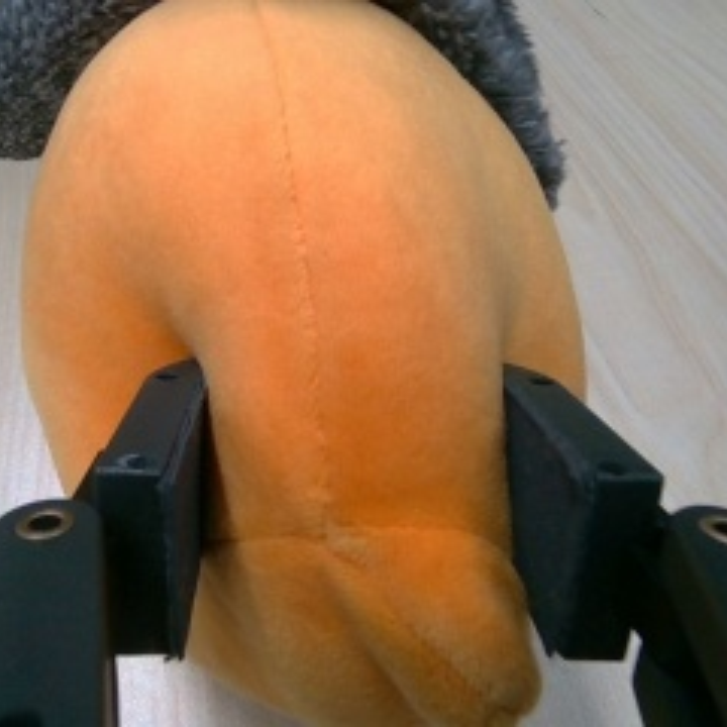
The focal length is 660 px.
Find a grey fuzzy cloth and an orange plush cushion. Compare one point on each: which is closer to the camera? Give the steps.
Grey fuzzy cloth: pixel (7, 71), depth ≈ 13.6 cm
Orange plush cushion: pixel (292, 228), depth ≈ 8.0 cm
Compare the depths: 8.0 < 13.6
Answer: orange plush cushion
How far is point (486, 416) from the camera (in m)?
0.085
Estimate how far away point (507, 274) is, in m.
0.096
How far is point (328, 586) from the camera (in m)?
0.080
